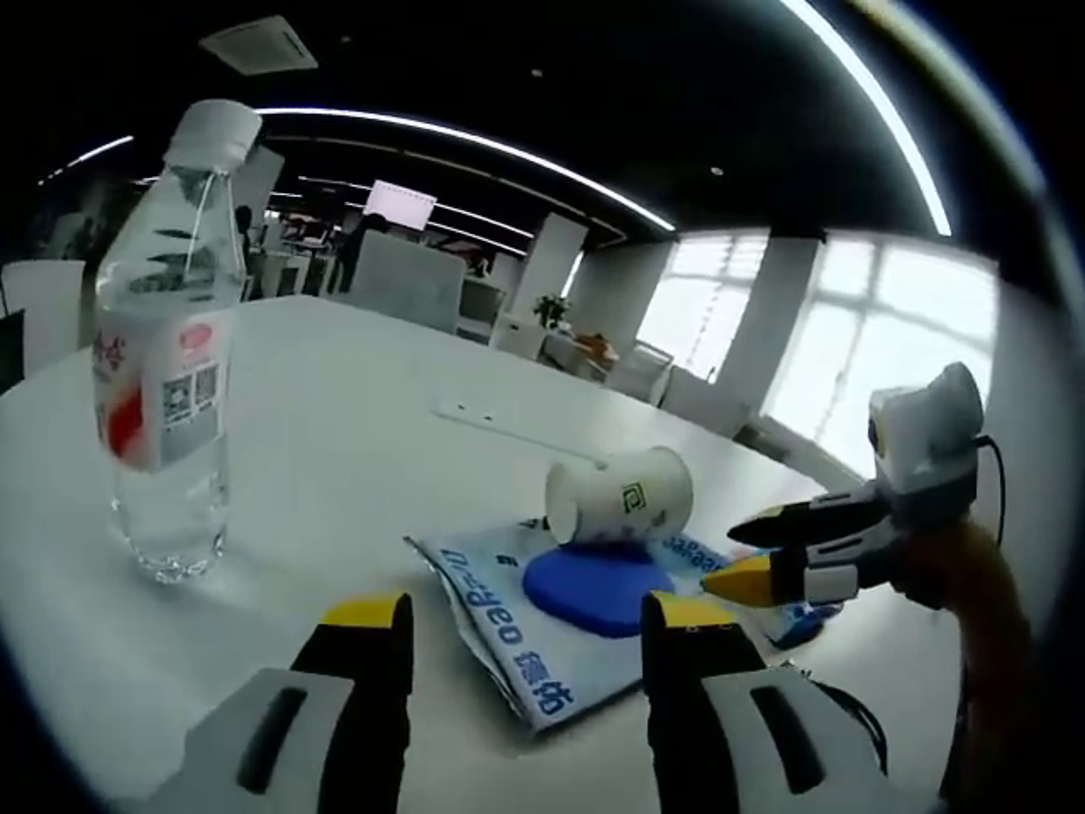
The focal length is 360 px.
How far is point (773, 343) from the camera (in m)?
2.386
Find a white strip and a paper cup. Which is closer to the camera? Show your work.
White strip: pixel (646, 212), depth ≈ 362.5 cm
Paper cup: pixel (634, 496), depth ≈ 21.3 cm
Comparison: 21.3 < 362.5
Answer: paper cup
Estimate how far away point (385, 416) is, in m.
0.321
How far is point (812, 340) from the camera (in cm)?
203.4
